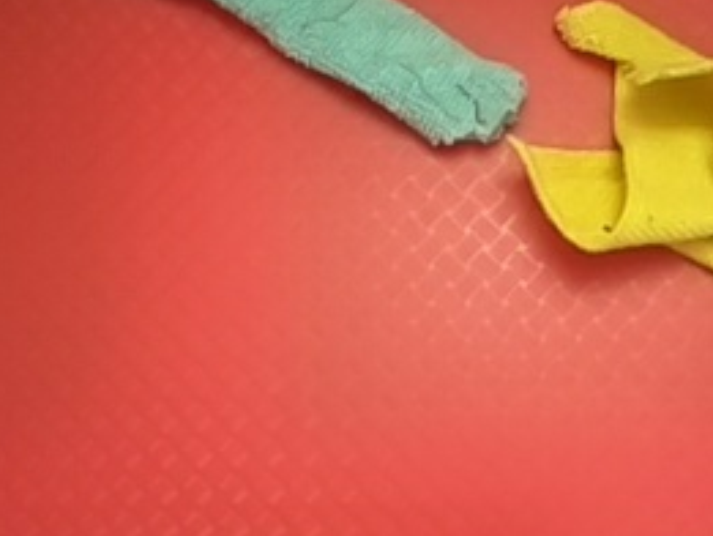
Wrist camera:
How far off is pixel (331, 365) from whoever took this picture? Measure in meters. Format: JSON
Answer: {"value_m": 0.288}
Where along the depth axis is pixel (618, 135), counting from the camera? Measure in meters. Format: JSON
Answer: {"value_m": 0.274}
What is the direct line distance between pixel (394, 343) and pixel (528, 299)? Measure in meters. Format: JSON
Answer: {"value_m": 0.044}
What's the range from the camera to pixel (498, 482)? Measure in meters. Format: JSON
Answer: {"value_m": 0.273}
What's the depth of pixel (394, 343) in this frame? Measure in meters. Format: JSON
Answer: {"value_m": 0.286}
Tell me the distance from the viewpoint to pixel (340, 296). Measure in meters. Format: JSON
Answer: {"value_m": 0.291}
